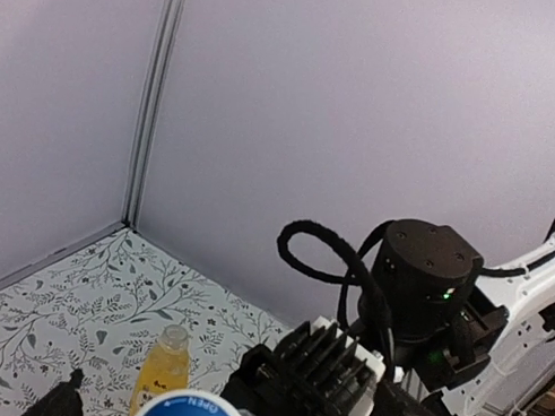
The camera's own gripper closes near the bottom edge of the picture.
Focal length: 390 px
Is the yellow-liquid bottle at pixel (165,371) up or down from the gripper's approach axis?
Down.

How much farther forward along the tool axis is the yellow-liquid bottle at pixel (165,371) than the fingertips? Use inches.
Approx. 8.4 inches.

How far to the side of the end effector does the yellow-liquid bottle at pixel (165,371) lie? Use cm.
Left 6.6 centimeters.

